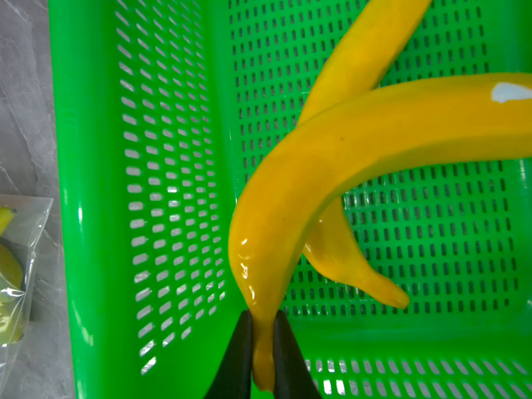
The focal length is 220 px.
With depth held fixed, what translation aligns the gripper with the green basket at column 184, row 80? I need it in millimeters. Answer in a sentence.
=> Aligning the claw with the green basket in the gripper frame takes 52 mm left and 85 mm up.
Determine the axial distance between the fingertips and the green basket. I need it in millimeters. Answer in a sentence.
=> The approach-axis offset between the TCP and the green basket is 96 mm.
